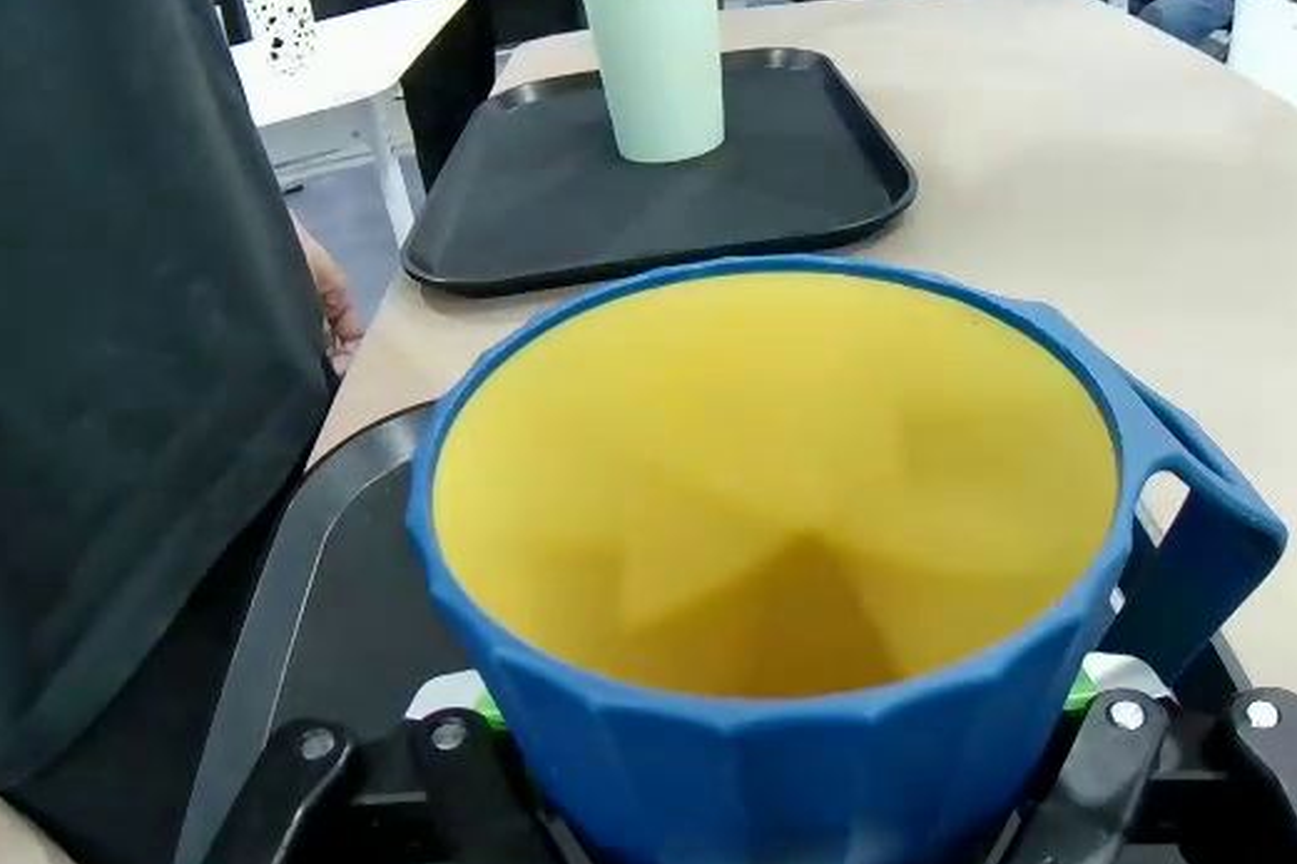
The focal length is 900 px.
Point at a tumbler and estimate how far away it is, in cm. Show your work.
Position in the image: (648, 18)
Endpoints: (590, 30), (719, 14)
Span in pixels = sqrt((719 - 590)**2 + (30 - 14)**2) = 130 px
Actual span ~ 7.3 cm
Distance = focal length * actual span / span in pixels = 900 * 7.3 / 130 = 50.5 cm
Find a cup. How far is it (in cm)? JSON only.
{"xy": [785, 601], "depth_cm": 14.8}
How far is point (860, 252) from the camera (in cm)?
40.7
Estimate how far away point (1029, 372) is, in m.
0.11
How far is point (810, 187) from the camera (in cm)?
46.4
